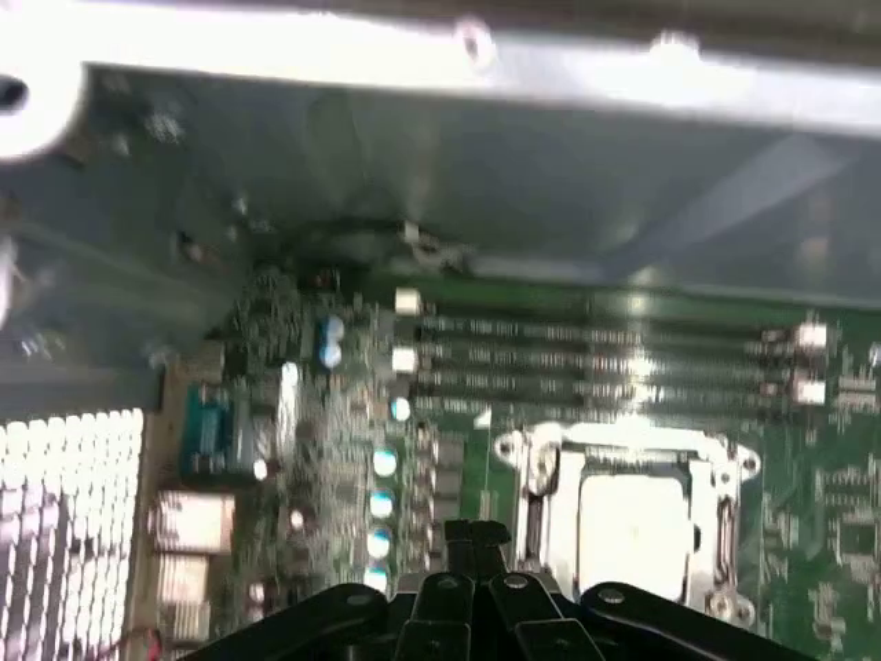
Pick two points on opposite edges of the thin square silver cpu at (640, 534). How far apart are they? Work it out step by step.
Physical size ≈ 4.3 cm
Opposite edges: (578, 530), (693, 539)
Size in pixels = √((693 − 578)² + (539 − 530)²) = 115 px
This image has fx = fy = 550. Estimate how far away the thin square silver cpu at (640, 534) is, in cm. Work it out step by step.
Depth = focal length × physical size / size in pixels = 550 × 4.3 / 115 = 20.6 cm
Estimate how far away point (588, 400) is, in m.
0.206
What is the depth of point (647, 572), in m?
0.196
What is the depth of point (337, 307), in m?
0.206
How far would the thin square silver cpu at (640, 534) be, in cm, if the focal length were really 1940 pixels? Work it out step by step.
Depth = focal length × physical size / size in pixels = 1940 × 4.3 / 115 = 72.5 cm
